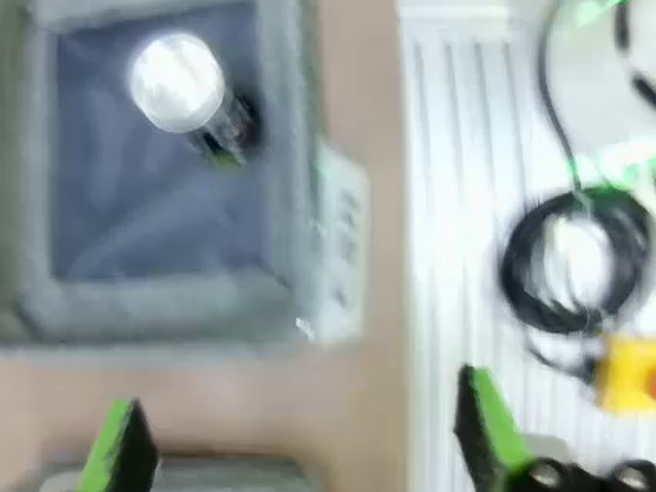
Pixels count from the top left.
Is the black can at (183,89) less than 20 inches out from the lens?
yep
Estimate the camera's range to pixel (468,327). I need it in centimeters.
About 51.3 centimeters from the camera.
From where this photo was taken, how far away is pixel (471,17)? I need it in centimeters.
The camera is 51.0 centimeters from pixel (471,17).
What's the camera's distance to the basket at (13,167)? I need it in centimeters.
The camera is 35.7 centimeters from the basket at (13,167).
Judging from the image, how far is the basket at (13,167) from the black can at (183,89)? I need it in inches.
Looks like 7.3 inches.
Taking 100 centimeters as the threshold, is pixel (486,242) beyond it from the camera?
nope
